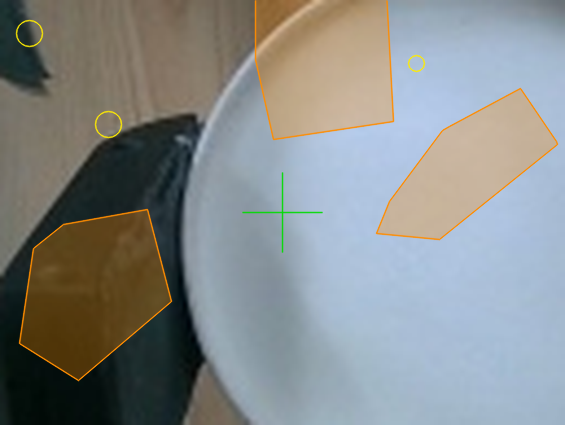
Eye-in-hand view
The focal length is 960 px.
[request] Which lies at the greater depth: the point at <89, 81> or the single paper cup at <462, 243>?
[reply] the point at <89, 81>
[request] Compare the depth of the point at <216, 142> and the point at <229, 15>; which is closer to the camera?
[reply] the point at <216, 142>
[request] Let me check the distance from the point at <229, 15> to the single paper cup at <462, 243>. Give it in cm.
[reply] ~19.9 centimetres
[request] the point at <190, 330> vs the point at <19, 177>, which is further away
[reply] the point at <19, 177>
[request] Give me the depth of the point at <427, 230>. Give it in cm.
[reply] ~8.7 centimetres
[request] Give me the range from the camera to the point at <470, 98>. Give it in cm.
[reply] ~8.7 centimetres
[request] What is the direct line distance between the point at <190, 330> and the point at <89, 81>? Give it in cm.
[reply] ~18.6 centimetres
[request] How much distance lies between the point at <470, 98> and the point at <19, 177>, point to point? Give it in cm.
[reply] ~18.7 centimetres
